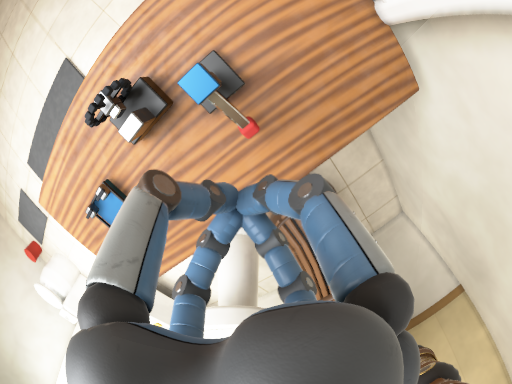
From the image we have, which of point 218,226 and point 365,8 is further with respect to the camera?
point 365,8

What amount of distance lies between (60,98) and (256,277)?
2.09 metres

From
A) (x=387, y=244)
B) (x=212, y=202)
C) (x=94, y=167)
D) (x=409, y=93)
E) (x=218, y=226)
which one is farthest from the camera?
(x=387, y=244)

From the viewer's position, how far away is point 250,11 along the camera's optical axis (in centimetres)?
35.6

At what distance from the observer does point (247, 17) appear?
14.33 inches

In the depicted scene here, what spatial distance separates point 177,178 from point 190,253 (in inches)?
11.81

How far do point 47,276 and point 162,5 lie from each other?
3.13 m

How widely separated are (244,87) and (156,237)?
1.516ft

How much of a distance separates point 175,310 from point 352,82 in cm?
56.6

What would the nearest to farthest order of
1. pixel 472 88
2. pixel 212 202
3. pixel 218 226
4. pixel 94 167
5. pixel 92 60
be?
pixel 212 202
pixel 218 226
pixel 472 88
pixel 94 167
pixel 92 60

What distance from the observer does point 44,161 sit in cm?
127.8

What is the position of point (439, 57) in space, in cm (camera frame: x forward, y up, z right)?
(34.1, 37.1, 50.6)

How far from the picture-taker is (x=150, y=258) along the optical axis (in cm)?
6.1

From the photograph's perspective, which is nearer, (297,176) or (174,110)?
(174,110)

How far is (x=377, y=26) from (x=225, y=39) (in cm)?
38.9

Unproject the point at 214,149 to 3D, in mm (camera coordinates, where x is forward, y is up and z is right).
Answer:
(527, 108, -106)

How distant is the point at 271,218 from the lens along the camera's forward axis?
1376mm

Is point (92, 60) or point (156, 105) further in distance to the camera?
point (92, 60)

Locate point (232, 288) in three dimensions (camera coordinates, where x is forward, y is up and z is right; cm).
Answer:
(129.4, -63.6, -15.5)

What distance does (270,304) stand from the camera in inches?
84.19

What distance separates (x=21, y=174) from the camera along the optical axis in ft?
4.36

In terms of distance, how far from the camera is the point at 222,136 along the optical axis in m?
0.51

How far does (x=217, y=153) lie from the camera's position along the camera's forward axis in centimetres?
53.3
